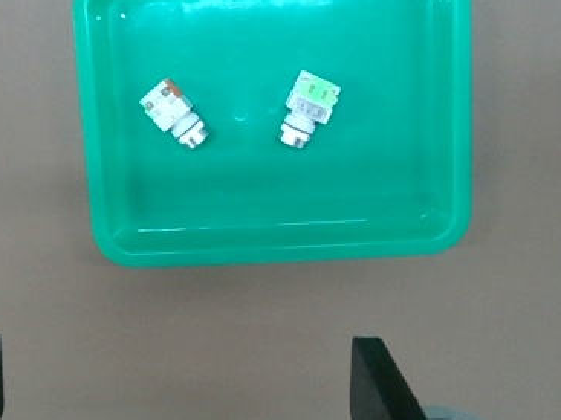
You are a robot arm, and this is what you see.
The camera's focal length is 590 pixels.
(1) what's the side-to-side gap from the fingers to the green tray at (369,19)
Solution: The lateral offset of the green tray at (369,19) from the gripper fingertips is 14.4 cm to the right.
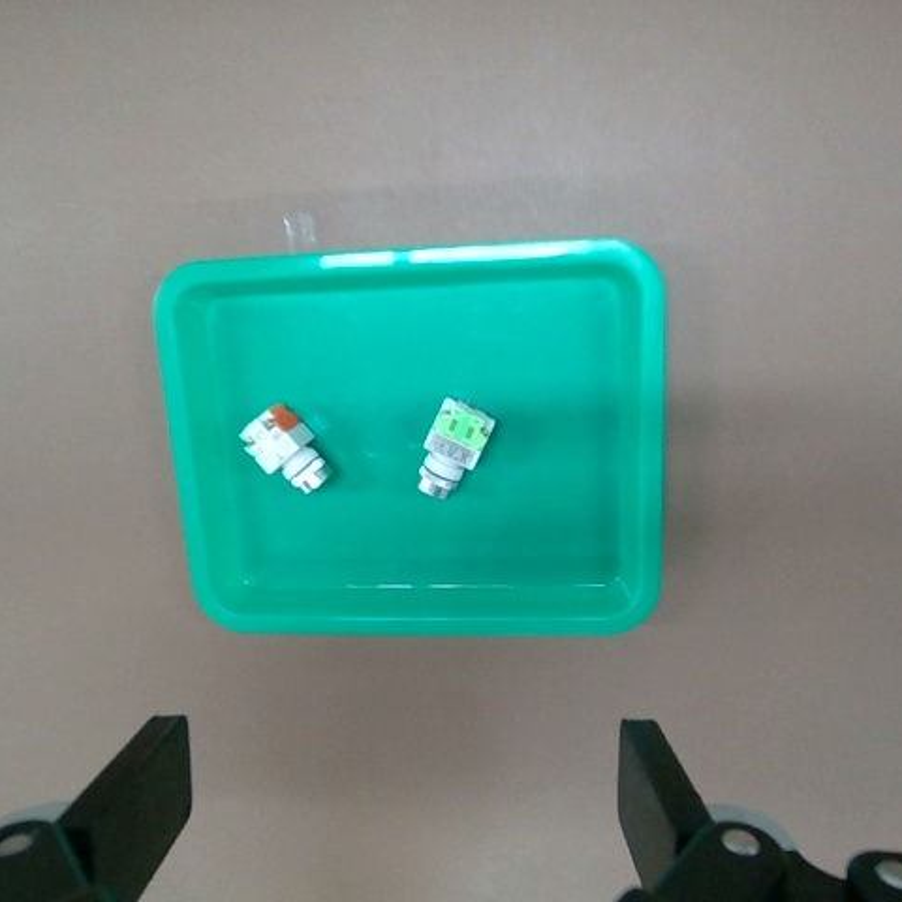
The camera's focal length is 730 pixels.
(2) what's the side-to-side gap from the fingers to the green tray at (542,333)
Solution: The lateral offset of the green tray at (542,333) from the gripper fingertips is 6.9 cm to the right.
